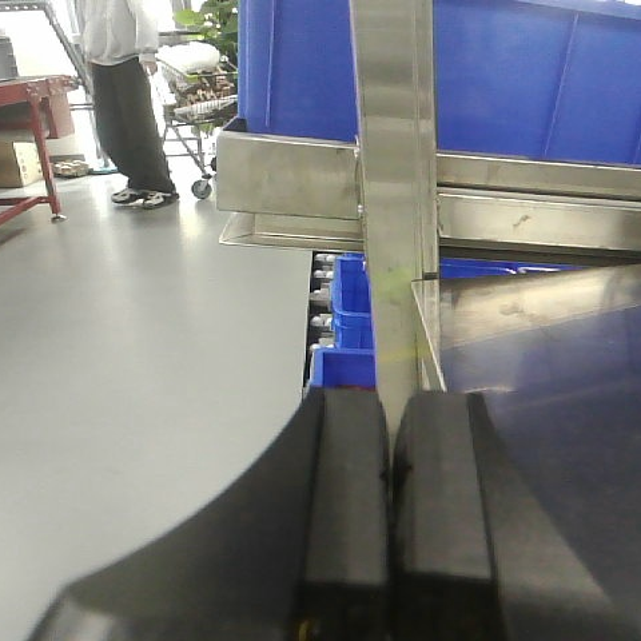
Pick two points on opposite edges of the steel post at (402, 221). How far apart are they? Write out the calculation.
Physical size: about 6.2 cm
Endpoints: (362, 223), (435, 221)
Size in pixels = sqrt((435 - 362)^2 + (223 - 221)^2) = 73 px
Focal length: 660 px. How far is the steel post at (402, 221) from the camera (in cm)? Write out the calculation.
Depth = focal length * physical size / size in pixels = 660 * 6.2 / 73 = 56.1 cm
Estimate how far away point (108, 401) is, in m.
1.730
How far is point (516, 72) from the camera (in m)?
0.648
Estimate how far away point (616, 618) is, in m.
0.067
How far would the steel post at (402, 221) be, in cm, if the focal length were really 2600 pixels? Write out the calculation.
Depth = focal length * physical size / size in pixels = 2600 * 6.2 / 73 = 220.8 cm
